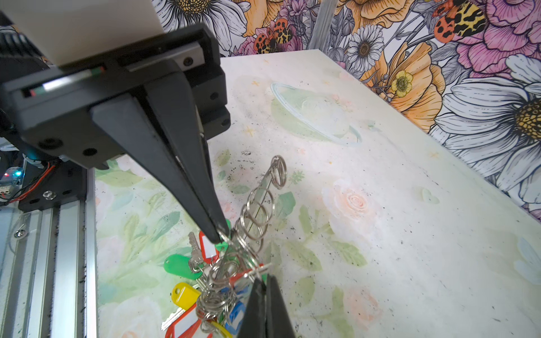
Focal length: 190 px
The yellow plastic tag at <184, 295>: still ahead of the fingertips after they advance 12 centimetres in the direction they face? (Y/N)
N
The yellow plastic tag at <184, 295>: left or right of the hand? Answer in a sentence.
Pretty sure it's left.
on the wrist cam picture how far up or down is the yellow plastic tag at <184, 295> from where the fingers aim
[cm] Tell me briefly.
Approximately 12.4 centimetres down.
